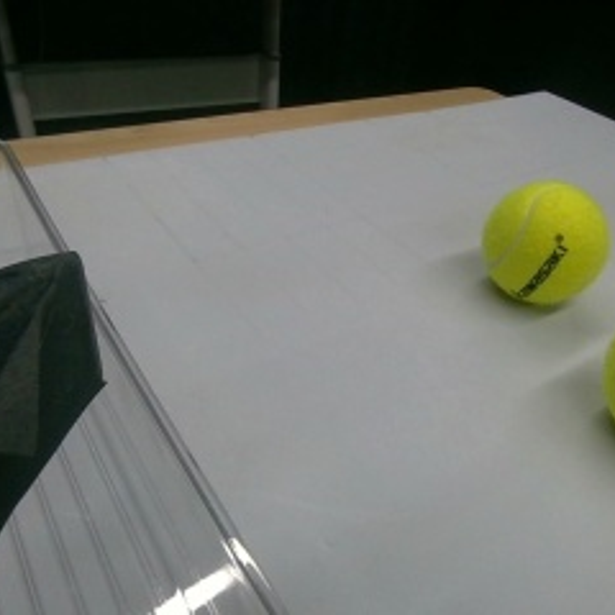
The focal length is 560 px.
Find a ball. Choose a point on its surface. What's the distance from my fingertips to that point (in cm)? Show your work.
Where the fingertips would meet: pixel (370, 283), depth ≈ 10.8 cm
Ball: pixel (547, 234), depth ≈ 28.0 cm
Forward = object depth − fingertip depth = 28.0 − 10.8 = 17.2 cm
Right of the fingertips ≈ 9.6 cm
Down from the fingertips ≈ -3.2 cm
Total distance = √(forward² + right² + down²) = √(17.2² + 9.6² + (-3.2)²) = 20.0 cm
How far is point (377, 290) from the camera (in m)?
0.311
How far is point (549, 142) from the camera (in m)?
0.540
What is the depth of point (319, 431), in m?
0.228
